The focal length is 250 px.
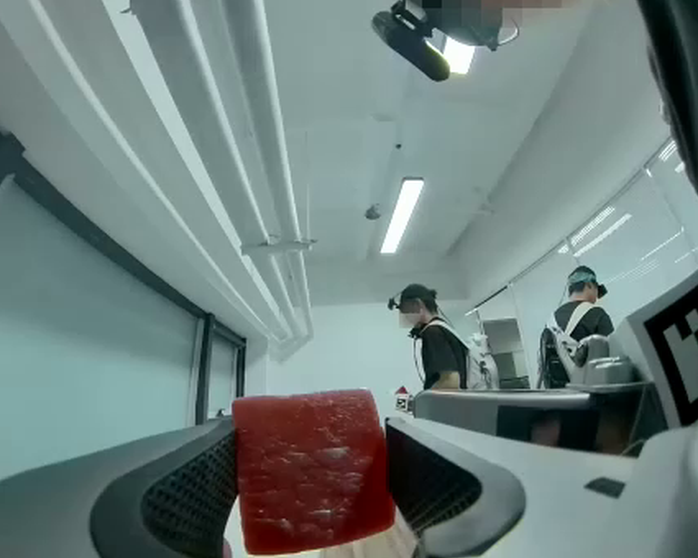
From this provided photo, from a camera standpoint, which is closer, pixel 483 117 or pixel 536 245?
pixel 483 117

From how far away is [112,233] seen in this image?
0.769m

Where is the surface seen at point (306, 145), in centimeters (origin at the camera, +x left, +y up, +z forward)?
(36.4, 124.0, 215.0)

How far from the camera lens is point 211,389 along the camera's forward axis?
1.680 m

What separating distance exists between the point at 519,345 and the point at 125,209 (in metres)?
3.988

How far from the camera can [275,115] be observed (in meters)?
0.738

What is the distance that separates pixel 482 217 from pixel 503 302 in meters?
1.227

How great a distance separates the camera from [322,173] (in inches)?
97.43

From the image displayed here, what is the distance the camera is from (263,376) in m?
2.283

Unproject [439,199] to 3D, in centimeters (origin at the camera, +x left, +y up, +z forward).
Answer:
(-112.8, 99.7, 303.5)

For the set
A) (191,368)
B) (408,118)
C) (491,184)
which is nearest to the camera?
(191,368)

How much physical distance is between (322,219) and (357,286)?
48.46 inches

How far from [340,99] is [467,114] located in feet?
3.780

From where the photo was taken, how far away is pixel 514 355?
3059mm

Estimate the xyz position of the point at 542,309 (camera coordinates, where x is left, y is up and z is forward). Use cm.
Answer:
(-222.4, -29.2, 251.6)

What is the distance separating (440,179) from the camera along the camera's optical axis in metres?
2.748

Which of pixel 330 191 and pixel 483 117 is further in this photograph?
pixel 330 191

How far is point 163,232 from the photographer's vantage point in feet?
2.769

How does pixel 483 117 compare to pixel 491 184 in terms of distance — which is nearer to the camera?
pixel 483 117

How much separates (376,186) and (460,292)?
7.744ft

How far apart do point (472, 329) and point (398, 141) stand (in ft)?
9.759

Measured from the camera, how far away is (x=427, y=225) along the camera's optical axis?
3.491m

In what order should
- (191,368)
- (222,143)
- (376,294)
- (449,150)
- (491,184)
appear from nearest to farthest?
(222,143), (191,368), (449,150), (491,184), (376,294)
